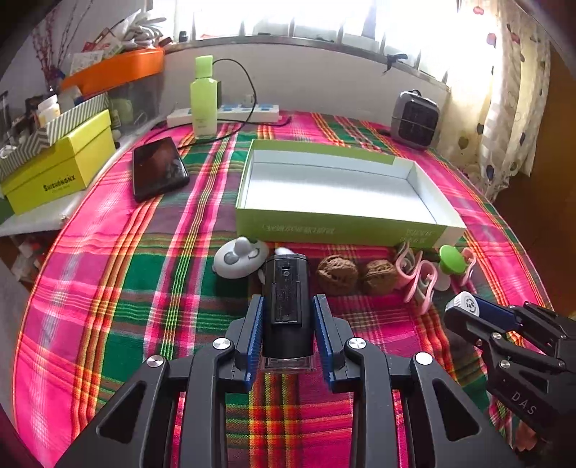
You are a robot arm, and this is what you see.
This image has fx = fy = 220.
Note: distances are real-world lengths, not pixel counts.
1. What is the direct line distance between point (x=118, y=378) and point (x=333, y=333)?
About 15 centimetres.
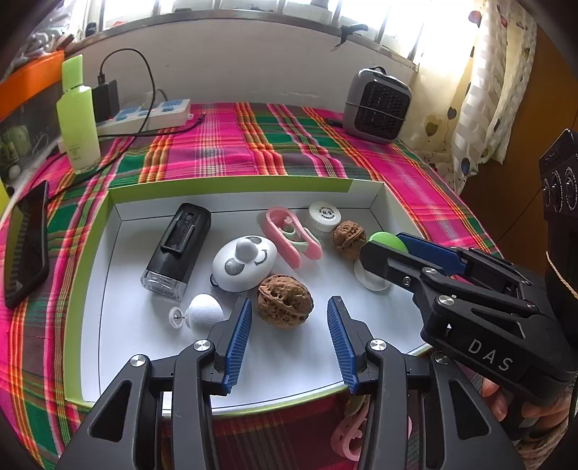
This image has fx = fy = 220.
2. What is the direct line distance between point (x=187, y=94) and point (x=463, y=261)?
About 56 centimetres.
